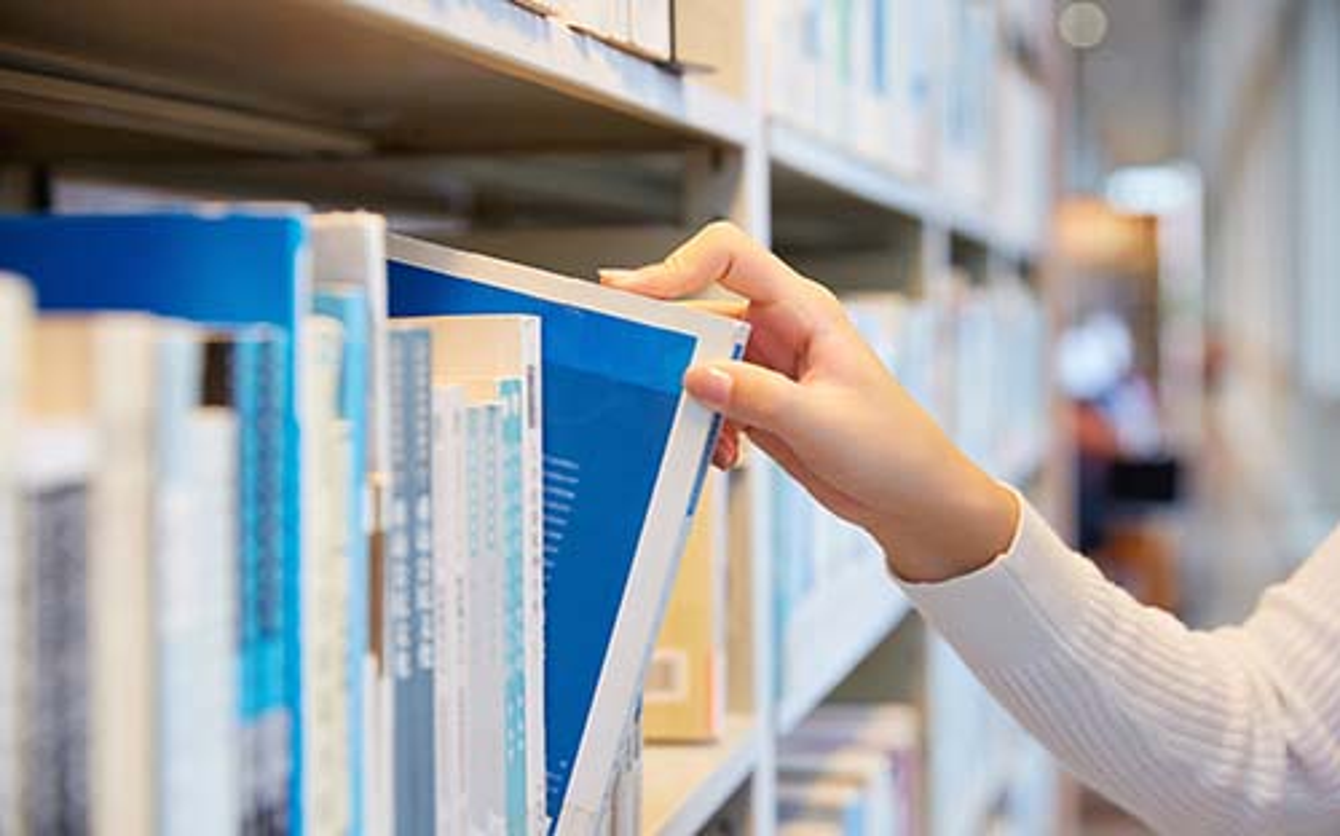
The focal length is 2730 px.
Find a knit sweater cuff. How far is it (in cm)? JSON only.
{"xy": [1011, 598], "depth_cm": 131.2}
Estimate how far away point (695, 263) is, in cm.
115.6
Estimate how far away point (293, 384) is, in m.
0.861
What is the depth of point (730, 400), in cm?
107.7
